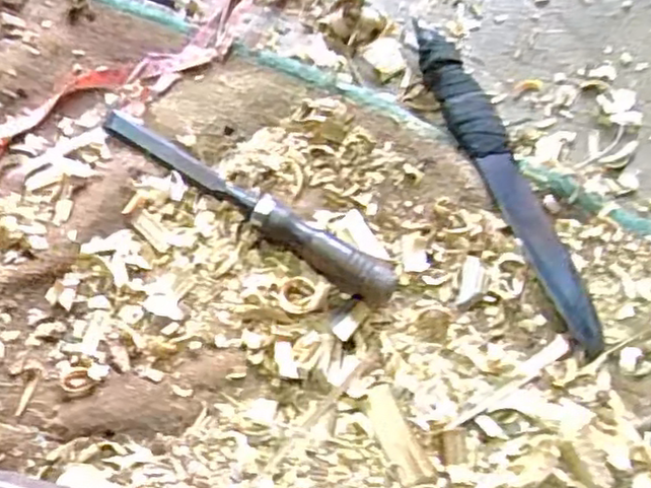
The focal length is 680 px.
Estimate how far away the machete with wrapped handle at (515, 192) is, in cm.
48.6
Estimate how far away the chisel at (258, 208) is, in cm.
47.6
